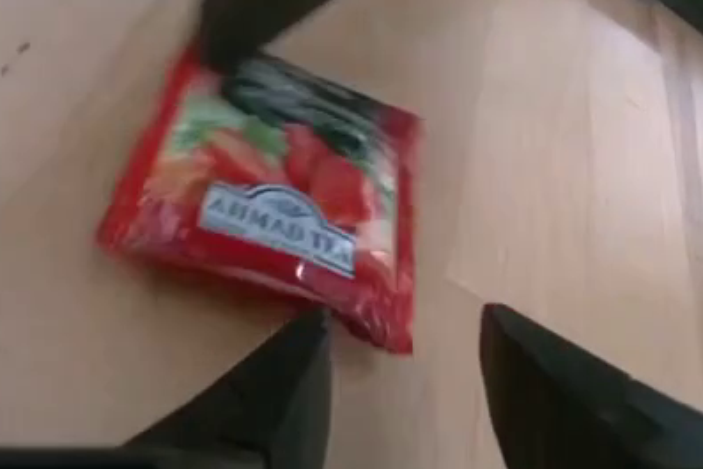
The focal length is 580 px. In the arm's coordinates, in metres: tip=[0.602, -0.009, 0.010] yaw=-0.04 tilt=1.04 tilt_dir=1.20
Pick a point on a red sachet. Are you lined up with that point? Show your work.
Red sachet: pixel (264, 190)
Spot straight below the gripper: (361, 358)
Offset right in the picture: about -0.027 m
Offset up in the picture: about 0.028 m
Picture right, in the arm's axes = (cos(yaw), sin(yaw)) = (cos(-0.04), sin(-0.04)) = (0.999, -0.040)
Picture up, in the arm's axes = (-sin(yaw), cos(yaw)) = (0.040, 0.999)
Move = offset right * picture right + offset up * picture up = -0.027 * (0.999, -0.040) + 0.028 * (0.040, 0.999) = (-0.026, 0.029) m
Goal = tip + move = (0.602, -0.009) + (-0.026, 0.029) = (0.576, 0.020) m
Distance to move = sqrt((-0.026)^2 + 0.029^2) = 0.039 m
Lined up (within 0.02 m)? 0.039 >= 0.02, so no
